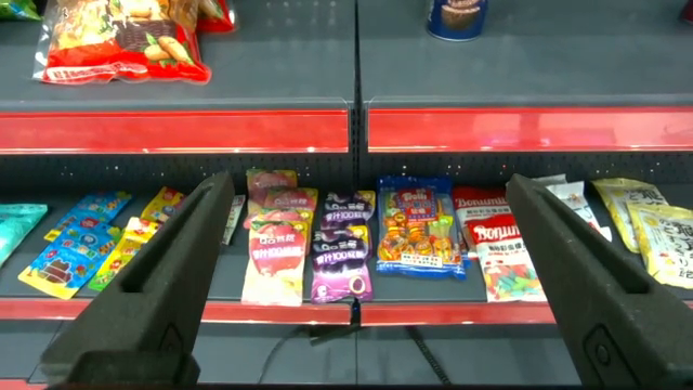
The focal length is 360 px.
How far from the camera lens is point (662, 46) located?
0.396 m

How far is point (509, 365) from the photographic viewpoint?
0.917 meters

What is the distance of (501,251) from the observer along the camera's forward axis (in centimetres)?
65.6

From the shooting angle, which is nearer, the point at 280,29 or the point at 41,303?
the point at 280,29

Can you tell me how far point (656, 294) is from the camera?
0.079 m

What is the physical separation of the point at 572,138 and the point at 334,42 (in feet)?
0.915

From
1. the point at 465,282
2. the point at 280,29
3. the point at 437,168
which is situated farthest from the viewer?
the point at 437,168

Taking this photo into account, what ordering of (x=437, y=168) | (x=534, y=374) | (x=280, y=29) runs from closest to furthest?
(x=280, y=29) → (x=437, y=168) → (x=534, y=374)

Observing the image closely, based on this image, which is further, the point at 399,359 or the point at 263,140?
the point at 399,359

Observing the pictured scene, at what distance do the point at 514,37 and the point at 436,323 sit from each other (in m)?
0.478

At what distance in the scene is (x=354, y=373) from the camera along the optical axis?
0.905 m

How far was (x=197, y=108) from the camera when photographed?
0.339 meters

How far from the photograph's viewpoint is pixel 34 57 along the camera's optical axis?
42.2 cm

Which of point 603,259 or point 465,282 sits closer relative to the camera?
point 603,259

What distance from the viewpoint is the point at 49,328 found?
1.079 meters

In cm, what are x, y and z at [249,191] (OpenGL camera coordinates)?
(-21.7, 2.9, -80.6)

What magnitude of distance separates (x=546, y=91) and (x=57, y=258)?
0.895 m

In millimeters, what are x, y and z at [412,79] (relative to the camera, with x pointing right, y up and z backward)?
(68, 126, -357)

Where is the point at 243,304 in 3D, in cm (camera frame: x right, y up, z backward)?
(-18.3, -18.2, -63.8)

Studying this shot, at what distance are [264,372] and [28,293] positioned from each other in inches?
21.24

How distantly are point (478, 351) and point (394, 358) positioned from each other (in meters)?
0.224

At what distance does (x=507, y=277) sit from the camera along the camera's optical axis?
0.641 metres

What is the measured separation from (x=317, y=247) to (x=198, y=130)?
39.7cm
